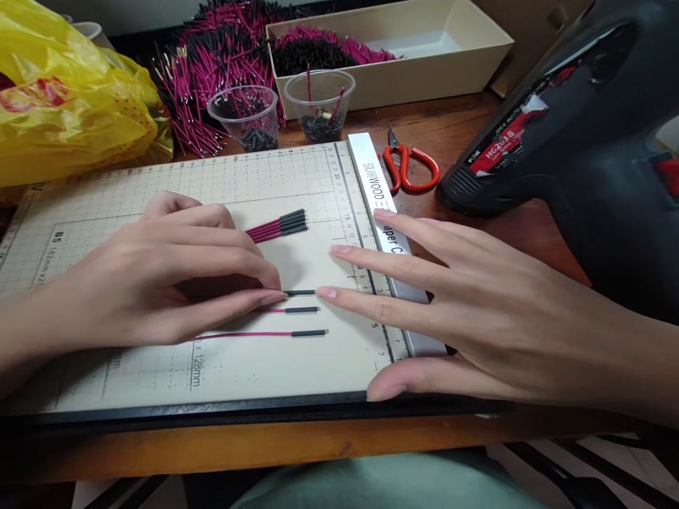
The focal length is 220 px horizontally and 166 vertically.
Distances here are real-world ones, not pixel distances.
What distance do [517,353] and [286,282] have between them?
11.8 cm

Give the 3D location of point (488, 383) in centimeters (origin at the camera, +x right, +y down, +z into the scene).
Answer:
(6.2, 7.3, 10.2)

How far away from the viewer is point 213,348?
0.13 metres

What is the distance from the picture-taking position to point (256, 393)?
119 millimetres

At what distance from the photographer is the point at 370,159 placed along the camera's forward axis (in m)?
0.18

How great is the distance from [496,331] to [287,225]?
136 mm

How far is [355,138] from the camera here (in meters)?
0.18

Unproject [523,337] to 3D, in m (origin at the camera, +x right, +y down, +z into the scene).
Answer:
(0.068, 0.042, 0.092)

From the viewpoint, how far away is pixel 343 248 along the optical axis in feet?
0.47

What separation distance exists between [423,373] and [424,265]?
0.06m

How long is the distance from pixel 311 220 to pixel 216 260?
3.29 inches

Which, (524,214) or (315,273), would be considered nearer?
(315,273)

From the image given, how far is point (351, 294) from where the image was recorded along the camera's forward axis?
0.418ft

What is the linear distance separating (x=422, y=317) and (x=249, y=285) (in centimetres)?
9.7

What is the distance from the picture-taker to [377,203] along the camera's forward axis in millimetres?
160

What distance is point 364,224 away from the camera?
6.36 inches

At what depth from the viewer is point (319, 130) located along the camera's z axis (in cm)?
22.9

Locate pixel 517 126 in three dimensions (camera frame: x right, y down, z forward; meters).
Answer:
(0.093, -0.091, 0.131)

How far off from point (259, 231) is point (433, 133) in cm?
24.4
